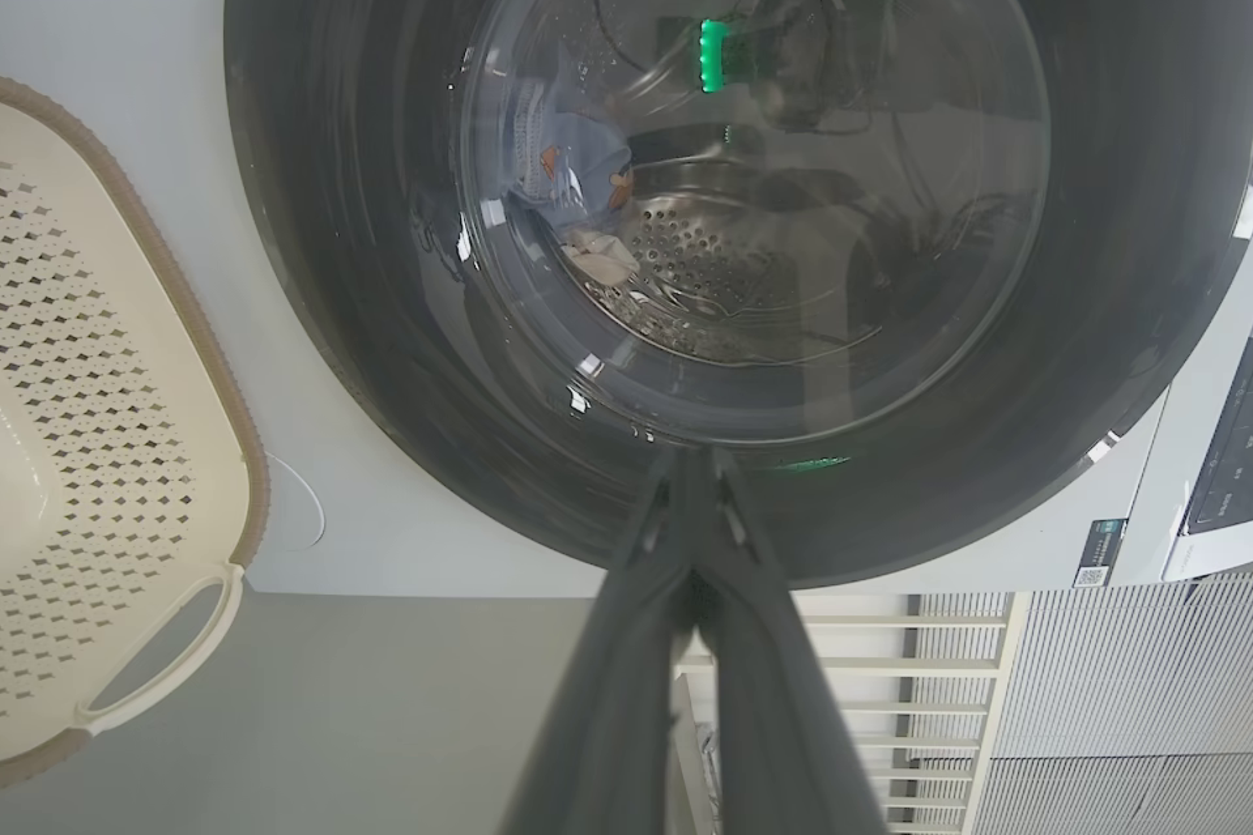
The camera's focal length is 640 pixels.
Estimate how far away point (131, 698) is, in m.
0.289
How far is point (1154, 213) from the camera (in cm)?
27.9
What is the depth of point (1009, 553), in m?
0.408
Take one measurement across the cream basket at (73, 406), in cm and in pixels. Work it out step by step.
True size ~ 29.6 cm
Edges: (73, 116), (73, 753)
Apparent size = 753 - 116 = 637 px
